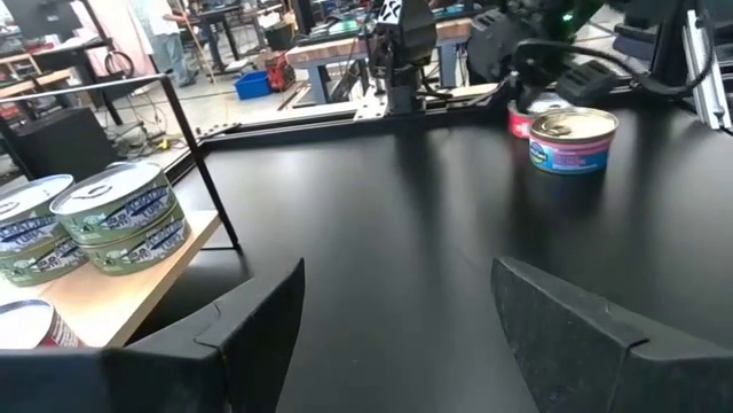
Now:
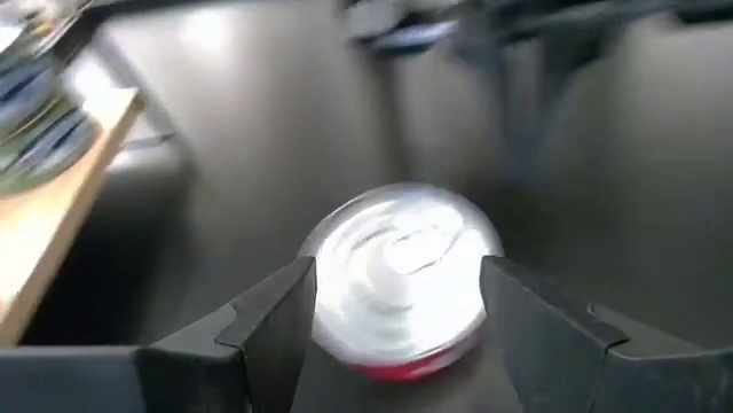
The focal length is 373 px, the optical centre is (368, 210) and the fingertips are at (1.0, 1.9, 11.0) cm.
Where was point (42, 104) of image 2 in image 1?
[158, 217]
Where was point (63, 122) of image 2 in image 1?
[167, 229]
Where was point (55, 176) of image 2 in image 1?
[149, 266]
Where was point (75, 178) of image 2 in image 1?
[162, 269]
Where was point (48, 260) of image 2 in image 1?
[130, 327]
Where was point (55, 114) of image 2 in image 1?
[163, 223]
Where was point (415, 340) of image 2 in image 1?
out of view
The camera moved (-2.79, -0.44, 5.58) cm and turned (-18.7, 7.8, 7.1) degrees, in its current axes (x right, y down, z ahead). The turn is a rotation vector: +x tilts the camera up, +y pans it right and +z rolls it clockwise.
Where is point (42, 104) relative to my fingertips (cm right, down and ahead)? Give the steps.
Match in image 1: (158, 217)
Lens distortion: small
With the camera's turn undone = (158, 217) rotated by (18.7, -7.8, -7.1) degrees = (70, 120)
Shift in x = 70 - 42 = 28 px
Pixels from centre = 70 - 368 = -298 px
Depth = (focal length * move right - pixels from centre * move ahead) / shift = (373 * (-2.79) - (-298) * 5.58) / 28 = (-1040.67 - (-1662.84)) / 28 = 622.17 / 28 = 22.2 cm
Right of the camera: about -19.7 cm
Down from the camera: about -6.3 cm
Offset = (right, down, depth) - fingertips = (-19.7, -6.3, 22.2) - (1.0, 1.9, 11.0) = (-20.7, -8.2, 11.2) cm
Between the fingers? no
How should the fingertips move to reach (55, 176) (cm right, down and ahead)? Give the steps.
Match in image 1: (149, 266)
Lens distortion: small, but the point shifts too little to triangulate reliably
Depth by eye: about 23.0 cm
Right of the camera: about -19.6 cm
Down from the camera: about -2.2 cm
Offset = (right, down, depth) - fingertips = (-19.6, -2.2, 23.0) - (1.0, 1.9, 11.0) = (-20.6, -4.1, 12.0) cm
Between the fingers? no
